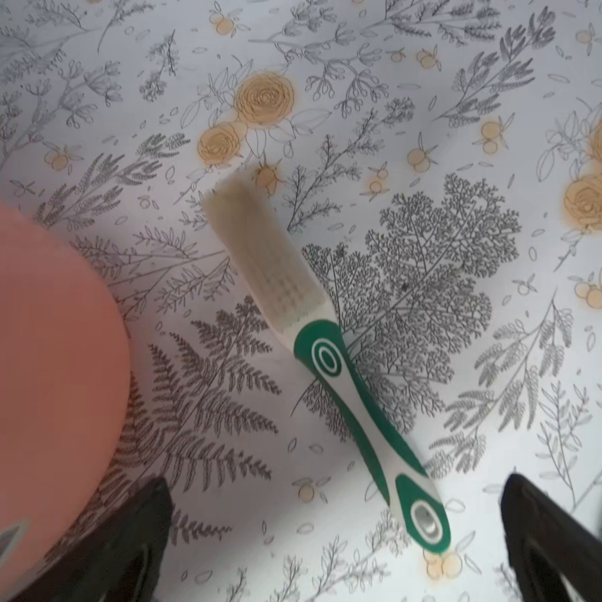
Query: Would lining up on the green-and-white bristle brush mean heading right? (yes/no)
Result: no
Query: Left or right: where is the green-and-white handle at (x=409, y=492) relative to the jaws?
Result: right
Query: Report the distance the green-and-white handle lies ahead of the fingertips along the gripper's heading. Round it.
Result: 4 cm
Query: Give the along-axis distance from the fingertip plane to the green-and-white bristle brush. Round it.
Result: 9 cm
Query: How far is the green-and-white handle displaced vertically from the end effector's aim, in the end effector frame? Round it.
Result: down: 5 cm
